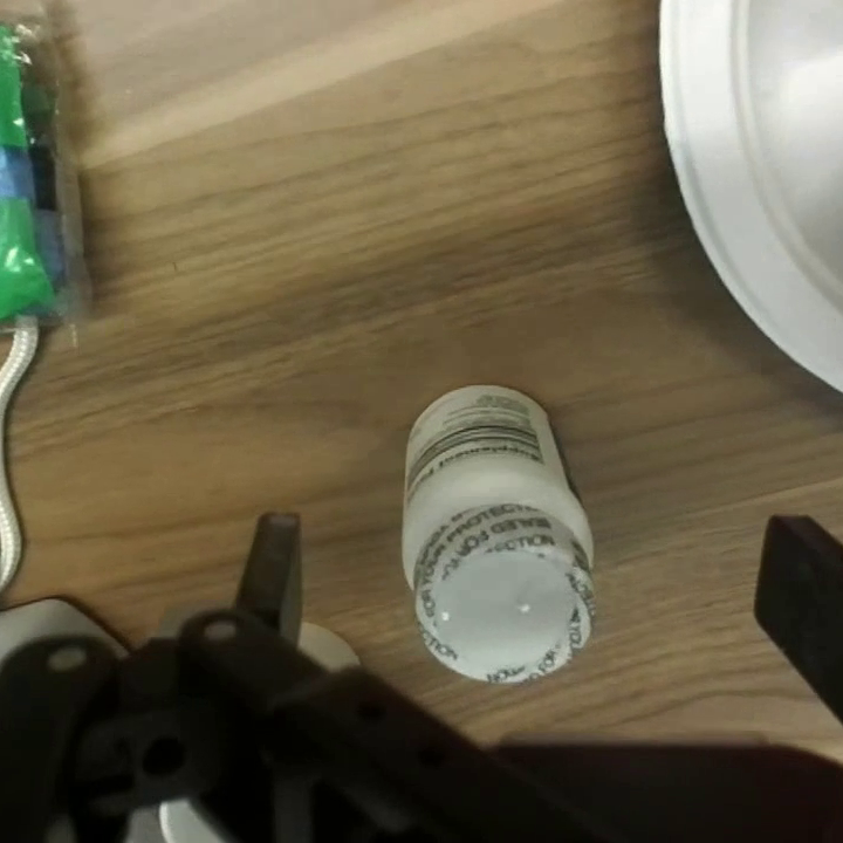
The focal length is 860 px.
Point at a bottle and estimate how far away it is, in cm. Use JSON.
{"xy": [494, 516], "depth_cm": 18.5}
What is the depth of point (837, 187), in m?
0.223
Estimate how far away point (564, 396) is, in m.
0.253
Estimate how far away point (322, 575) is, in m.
0.282
